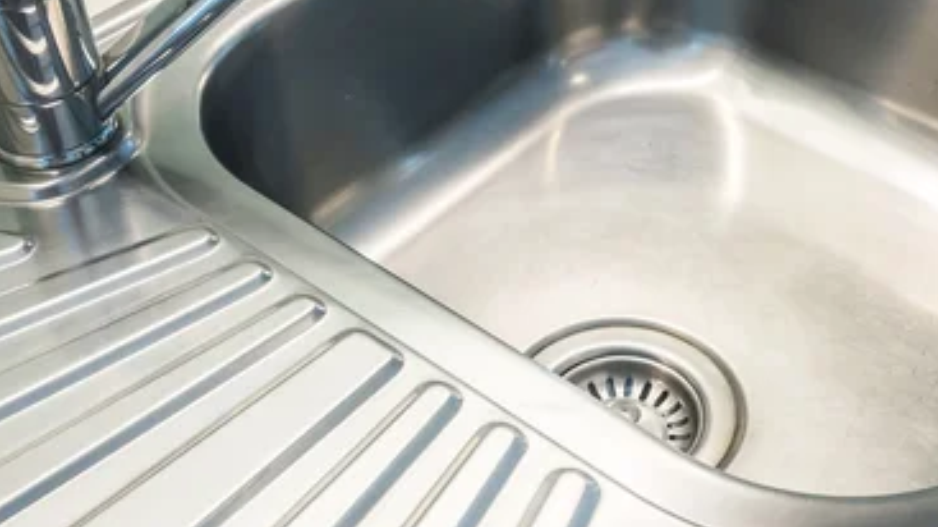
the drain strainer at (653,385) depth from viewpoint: 786 mm
